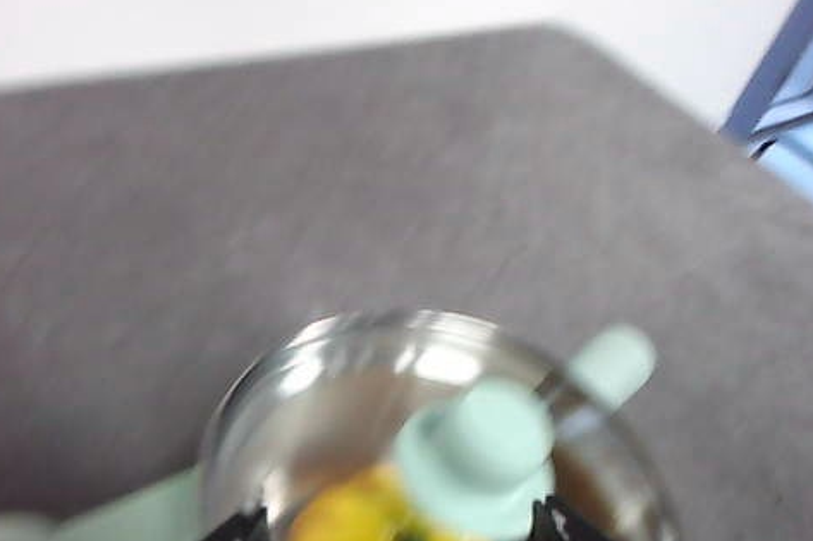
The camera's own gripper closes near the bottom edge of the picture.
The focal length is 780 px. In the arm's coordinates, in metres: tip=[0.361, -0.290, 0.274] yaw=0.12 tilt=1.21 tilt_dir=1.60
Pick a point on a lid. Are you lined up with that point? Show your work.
Lid: at (471, 452)
Where the gripper would land, going straight down: below the image
Error right in the image ≈ 0.034 m
Error up in the image ≈ 0.069 m
Image right, in the arm's axes = (cos(yaw), sin(yaw)) = (cos(0.12), sin(0.12)) = (0.993, 0.120)
Image up, in the arm's axes = (-sin(yaw), cos(yaw)) = (-0.120, 0.993)
Move = error right · image right + error up · image up = 0.034 · (0.993, 0.120) + 0.069 · (-0.120, 0.993) = (0.025, 0.073) m
Goal = tip + move = (0.361, -0.290) + (0.025, 0.073) = (0.386, -0.217) m
Distance to move = √(0.025² + 0.073²) = 0.077 m
Lined up (within 0.02 m)? 0.077 ≥ 0.02, so no
